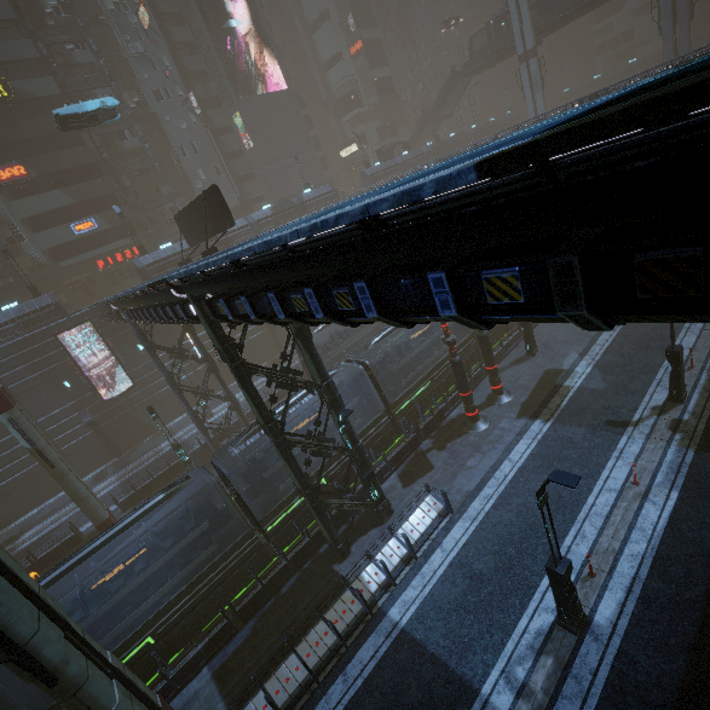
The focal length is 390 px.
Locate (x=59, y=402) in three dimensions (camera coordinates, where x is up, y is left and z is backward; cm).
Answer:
(-380, 2358, -3127)

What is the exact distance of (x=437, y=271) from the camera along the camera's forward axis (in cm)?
420

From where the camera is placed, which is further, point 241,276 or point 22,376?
point 22,376

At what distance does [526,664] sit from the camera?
10025 millimetres

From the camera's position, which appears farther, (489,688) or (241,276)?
(489,688)

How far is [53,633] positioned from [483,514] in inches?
516

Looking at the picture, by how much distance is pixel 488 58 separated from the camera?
168ft

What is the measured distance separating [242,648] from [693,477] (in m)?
16.5

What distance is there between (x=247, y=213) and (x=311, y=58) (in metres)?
39.9

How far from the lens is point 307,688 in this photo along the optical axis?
11439 millimetres

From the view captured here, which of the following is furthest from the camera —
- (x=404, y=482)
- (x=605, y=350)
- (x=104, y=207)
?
(x=104, y=207)

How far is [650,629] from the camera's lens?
9.67 meters

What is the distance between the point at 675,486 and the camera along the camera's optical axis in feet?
41.6

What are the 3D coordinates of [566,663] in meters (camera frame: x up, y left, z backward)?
(-7.91, -5.43, -9.72)

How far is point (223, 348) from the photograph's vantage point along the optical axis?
1177 cm

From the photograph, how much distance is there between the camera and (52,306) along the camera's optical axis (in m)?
30.9

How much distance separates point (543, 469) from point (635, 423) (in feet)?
14.2

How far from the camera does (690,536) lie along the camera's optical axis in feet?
36.8

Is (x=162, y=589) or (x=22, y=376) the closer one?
(x=162, y=589)

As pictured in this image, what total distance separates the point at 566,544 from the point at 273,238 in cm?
1326

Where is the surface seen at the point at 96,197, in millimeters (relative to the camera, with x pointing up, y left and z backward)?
(15929, 26230, -39916)

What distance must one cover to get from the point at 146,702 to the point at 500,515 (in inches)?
484

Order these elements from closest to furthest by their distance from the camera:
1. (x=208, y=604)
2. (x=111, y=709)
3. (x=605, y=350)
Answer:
(x=111, y=709)
(x=208, y=604)
(x=605, y=350)
